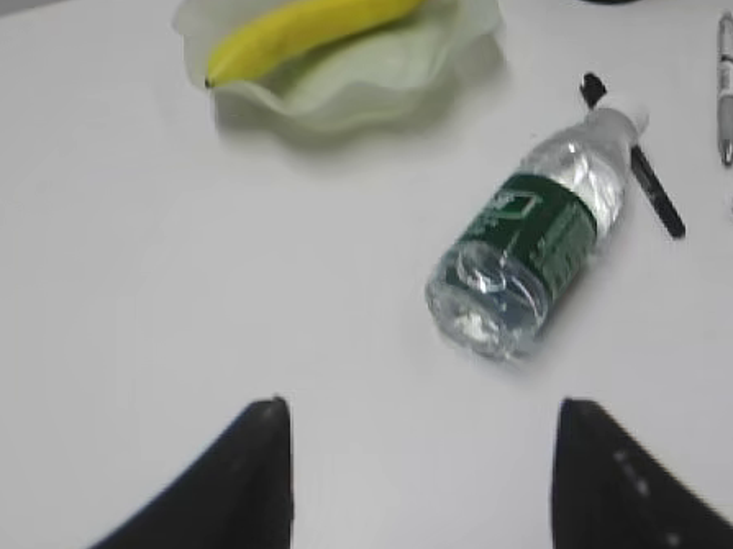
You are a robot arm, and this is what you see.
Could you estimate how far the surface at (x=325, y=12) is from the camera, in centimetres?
Approximately 54.3 cm.
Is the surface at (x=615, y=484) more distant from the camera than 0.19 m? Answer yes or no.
No.
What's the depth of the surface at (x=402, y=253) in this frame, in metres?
Approximately 0.458 m.
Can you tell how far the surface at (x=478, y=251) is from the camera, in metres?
Approximately 0.379 m.
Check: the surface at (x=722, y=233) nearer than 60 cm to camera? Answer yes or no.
Yes.
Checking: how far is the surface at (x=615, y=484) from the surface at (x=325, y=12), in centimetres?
Approximately 49.8 cm.
